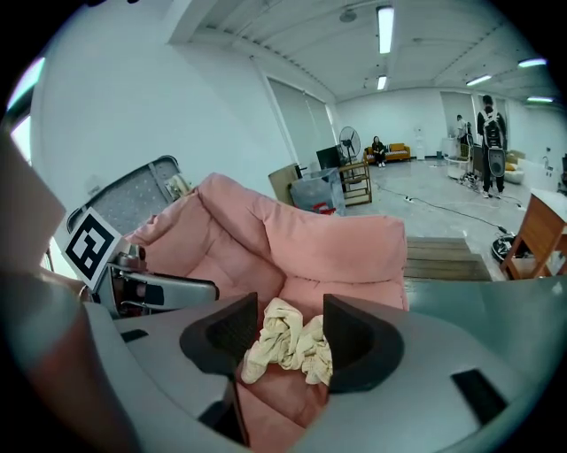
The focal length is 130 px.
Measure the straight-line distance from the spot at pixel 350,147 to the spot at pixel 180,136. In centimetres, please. 369.9
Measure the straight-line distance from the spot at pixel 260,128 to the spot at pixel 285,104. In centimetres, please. 129.6
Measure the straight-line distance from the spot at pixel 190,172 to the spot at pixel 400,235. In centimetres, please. 117.5
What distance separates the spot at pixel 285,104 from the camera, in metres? 1.939
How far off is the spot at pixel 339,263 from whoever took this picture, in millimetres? 342
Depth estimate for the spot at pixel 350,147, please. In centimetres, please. 304.5
